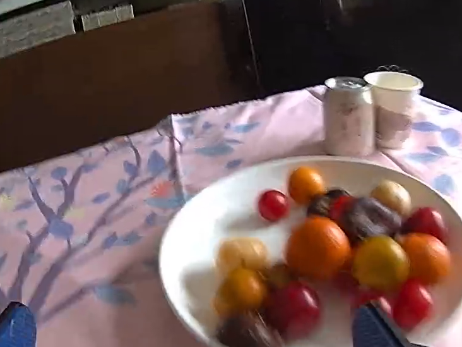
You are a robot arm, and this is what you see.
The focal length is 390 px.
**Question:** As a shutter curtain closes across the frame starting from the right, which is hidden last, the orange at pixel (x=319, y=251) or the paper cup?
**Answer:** The orange

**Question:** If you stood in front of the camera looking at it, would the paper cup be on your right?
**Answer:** No

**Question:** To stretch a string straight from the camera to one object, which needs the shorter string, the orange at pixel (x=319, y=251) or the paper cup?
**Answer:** The orange

